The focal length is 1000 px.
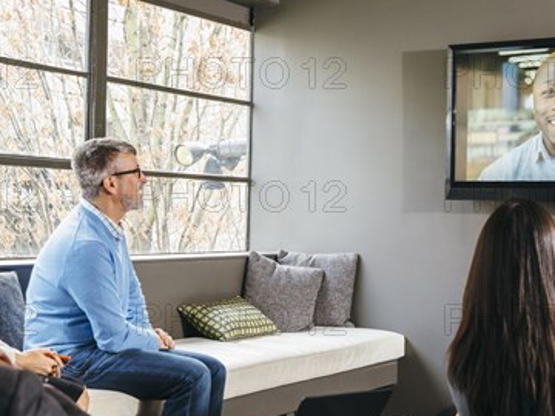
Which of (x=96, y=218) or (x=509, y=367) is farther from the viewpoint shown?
(x=96, y=218)

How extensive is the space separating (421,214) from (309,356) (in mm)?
1122

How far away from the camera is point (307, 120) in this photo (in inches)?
219

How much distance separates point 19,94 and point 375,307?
2.16m

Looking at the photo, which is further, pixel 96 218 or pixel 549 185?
pixel 549 185

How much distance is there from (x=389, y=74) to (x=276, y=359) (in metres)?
1.79

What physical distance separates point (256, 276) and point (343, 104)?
1054mm

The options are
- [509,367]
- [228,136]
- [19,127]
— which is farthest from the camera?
[228,136]

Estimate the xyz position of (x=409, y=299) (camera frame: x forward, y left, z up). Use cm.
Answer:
(522, -69, -48)

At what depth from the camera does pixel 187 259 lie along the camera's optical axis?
15.8 ft

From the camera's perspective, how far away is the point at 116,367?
3.55 m

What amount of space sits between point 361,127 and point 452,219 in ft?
2.35

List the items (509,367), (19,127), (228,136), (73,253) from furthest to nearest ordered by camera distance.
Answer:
(228,136) → (19,127) → (73,253) → (509,367)

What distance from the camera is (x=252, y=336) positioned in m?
4.82

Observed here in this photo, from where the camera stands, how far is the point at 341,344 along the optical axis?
475 cm

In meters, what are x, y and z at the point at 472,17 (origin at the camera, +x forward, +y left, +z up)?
(5.04, -0.97, 0.95)

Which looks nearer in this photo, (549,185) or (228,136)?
(549,185)

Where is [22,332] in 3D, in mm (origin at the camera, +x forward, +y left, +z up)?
(3746, 953, -464)

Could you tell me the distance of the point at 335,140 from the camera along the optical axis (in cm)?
546

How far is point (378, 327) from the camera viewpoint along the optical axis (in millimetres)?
5303

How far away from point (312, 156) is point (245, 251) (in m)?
0.67

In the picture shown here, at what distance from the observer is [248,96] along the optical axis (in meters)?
5.76

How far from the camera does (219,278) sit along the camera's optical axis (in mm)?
5061
